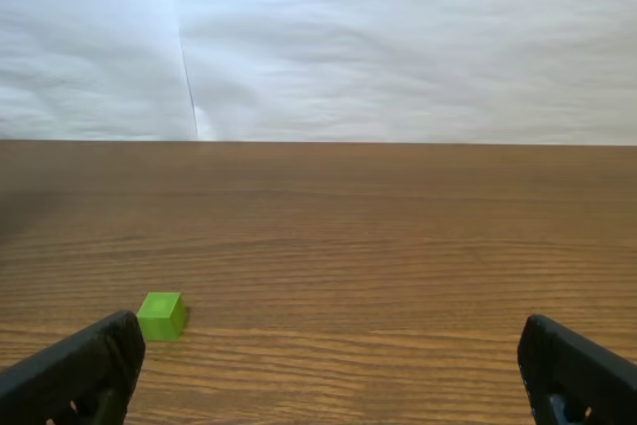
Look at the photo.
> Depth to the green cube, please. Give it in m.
0.287
